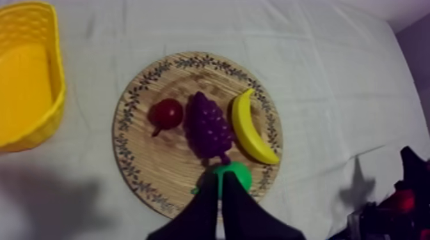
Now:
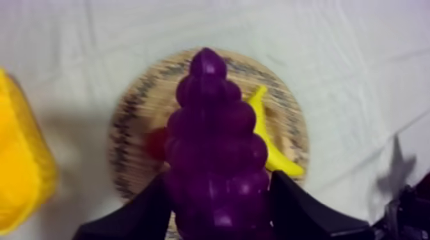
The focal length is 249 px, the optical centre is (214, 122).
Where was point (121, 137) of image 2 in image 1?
[131, 102]
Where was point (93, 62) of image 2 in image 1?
[120, 40]
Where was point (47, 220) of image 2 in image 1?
[35, 166]
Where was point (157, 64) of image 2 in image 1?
[173, 55]
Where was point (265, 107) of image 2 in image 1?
[251, 106]
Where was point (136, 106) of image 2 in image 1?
[150, 81]
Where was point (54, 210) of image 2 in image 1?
[47, 157]
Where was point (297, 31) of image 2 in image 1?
[280, 58]
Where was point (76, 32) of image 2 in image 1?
[111, 15]
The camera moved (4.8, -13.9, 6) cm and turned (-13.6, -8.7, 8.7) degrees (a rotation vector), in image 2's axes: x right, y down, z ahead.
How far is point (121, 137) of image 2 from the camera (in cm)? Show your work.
Match in image 1: (131, 102)
Lens distortion: too large to triangulate
Depth by eye ≈ 35.4 cm
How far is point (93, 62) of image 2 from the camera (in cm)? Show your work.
Match in image 1: (120, 40)
Lens distortion: too large to triangulate
Depth by eye ≈ 35.7 cm
